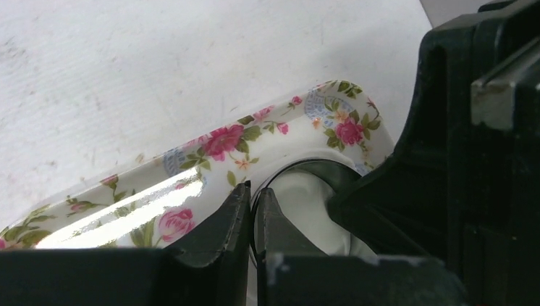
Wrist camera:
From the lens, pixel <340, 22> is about 21.7 cm away.
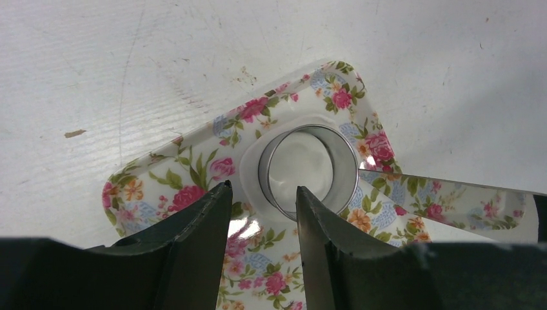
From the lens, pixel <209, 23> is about 21.0 cm away.
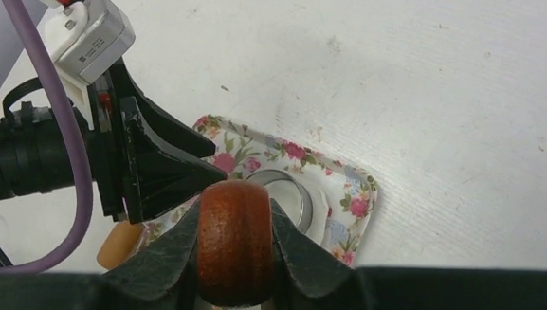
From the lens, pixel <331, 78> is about 42.4 cm away.
